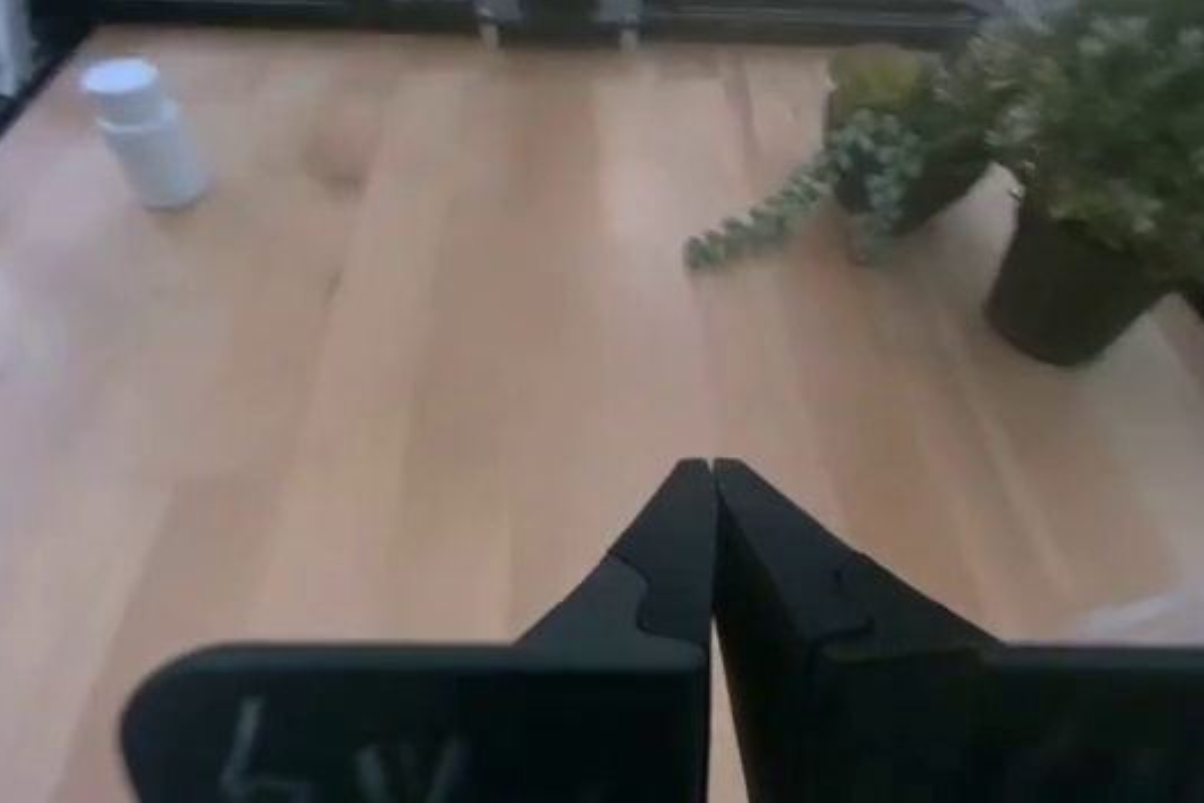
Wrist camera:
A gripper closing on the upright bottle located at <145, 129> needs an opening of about 4.0 centimetres.
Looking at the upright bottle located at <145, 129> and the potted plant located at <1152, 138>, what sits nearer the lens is the potted plant.
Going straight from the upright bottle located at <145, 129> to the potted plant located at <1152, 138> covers 46.3 centimetres.
